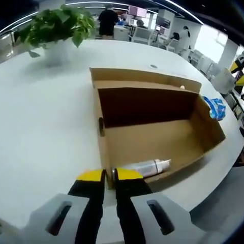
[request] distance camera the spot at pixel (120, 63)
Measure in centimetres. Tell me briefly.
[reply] Maybe 45.4 centimetres.
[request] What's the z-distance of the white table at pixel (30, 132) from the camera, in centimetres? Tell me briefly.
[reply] Looks like 18.7 centimetres.
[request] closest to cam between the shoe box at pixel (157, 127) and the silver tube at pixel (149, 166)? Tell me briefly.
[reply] It looks like the silver tube is nearer.
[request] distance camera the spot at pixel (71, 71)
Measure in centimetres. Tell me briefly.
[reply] Roughly 35.6 centimetres from the viewpoint.
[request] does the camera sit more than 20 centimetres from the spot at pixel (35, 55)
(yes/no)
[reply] Yes
